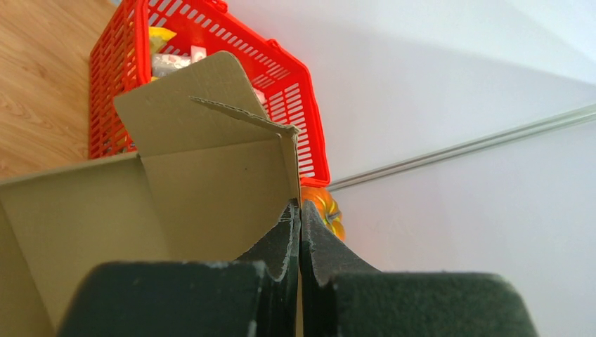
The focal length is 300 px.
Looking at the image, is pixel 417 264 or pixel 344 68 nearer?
pixel 344 68

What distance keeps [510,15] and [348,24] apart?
33.9 cm

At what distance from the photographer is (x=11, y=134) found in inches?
17.17

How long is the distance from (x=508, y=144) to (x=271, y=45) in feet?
2.407

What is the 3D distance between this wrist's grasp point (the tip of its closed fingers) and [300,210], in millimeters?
21

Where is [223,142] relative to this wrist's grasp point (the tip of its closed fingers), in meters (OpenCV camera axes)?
(-0.047, -0.035, 0.036)

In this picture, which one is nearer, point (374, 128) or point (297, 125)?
point (297, 125)

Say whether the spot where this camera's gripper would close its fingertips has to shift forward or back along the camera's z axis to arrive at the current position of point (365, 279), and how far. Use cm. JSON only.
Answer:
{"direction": "back", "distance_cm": 11.7}

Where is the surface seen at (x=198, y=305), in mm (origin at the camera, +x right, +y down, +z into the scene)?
(-11, 14, 31)

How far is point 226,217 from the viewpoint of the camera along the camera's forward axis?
195mm

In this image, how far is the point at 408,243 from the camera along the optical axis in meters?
0.907

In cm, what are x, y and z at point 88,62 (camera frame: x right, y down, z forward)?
(-39.9, -20.1, 55.6)

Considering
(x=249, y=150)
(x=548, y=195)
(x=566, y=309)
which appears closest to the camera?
(x=249, y=150)

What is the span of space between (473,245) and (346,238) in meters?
0.385

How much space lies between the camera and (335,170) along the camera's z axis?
3.695 ft

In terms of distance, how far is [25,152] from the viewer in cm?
44.4

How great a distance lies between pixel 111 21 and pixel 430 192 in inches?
35.50

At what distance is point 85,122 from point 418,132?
33.06 inches

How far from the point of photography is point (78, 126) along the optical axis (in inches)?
20.21

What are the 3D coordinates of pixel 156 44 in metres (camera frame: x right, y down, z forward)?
(-0.262, -0.226, 0.536)

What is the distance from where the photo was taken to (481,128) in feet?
2.905

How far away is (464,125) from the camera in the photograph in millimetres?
887

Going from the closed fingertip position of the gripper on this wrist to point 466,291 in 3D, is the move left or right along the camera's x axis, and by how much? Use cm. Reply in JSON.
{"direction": "right", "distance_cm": 1.9}

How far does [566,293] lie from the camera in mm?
655

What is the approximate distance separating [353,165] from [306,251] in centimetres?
102.0

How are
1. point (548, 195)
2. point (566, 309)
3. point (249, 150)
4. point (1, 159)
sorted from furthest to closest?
point (548, 195) > point (566, 309) > point (1, 159) > point (249, 150)

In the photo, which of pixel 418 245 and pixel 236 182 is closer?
pixel 236 182
